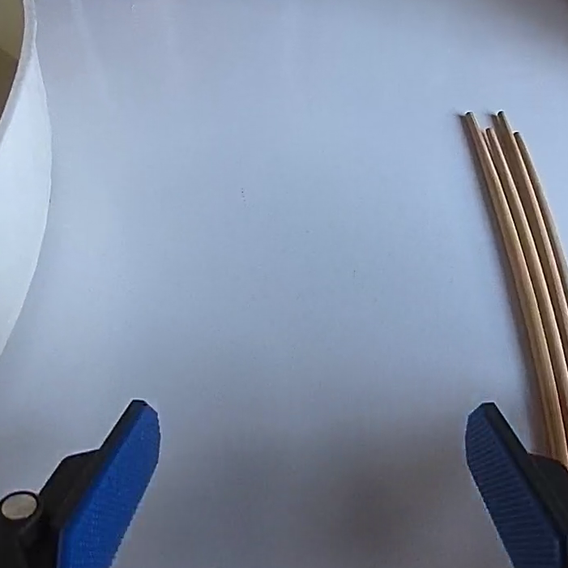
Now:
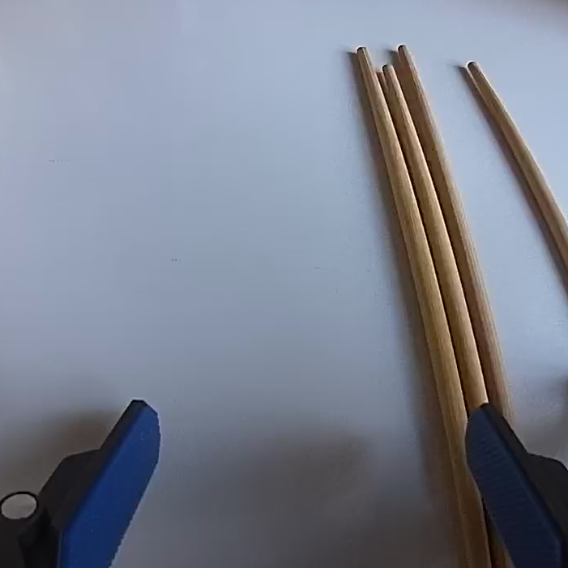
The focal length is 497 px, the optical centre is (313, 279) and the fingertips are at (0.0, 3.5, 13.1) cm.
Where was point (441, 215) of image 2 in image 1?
[537, 254]
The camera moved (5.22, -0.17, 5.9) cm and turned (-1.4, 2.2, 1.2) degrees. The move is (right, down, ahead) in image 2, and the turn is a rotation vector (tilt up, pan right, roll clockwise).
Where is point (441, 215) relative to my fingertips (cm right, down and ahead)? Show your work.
In image 1: (537, 254)
Lens distortion: too large to triangulate
Depth by eye ≈ 15.9 cm
Right of the camera = (x − centre x) × depth ÷ focal length = (441 − 313) × 15.9 ÷ 497 = 4.1 cm
Down from the camera = (y − centre y) × depth ÷ focal length = (215 − 279) × 15.9 ÷ 497 = -2.0 cm
From the fingertips = (right, down, depth) − fingertips = (4.1, -2.0, 15.9) − (0.0, 3.5, 13.1) = (4.1, -5.5, 2.8) cm
Would closing now pinch that exact spot? no
